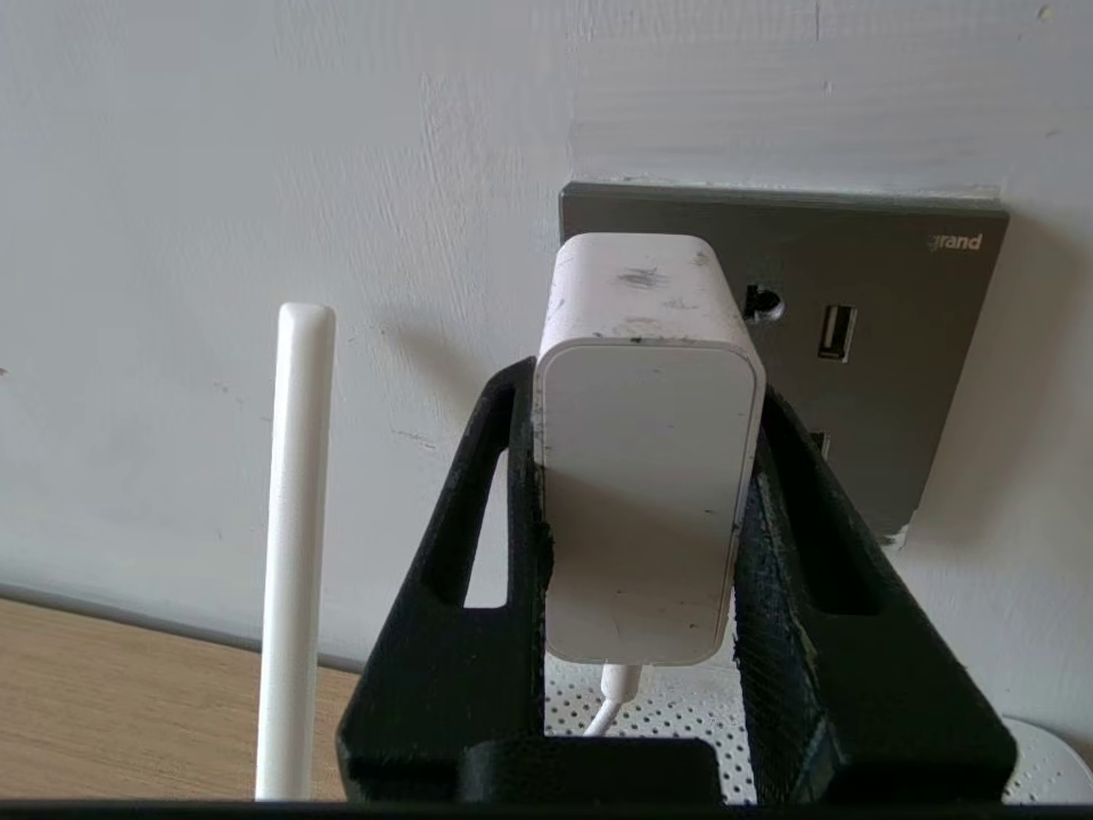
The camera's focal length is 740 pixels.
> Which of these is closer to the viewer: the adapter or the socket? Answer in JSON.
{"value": "adapter"}
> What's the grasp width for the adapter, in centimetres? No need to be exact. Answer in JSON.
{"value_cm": 3}
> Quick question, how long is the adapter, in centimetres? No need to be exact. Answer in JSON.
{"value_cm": 7}
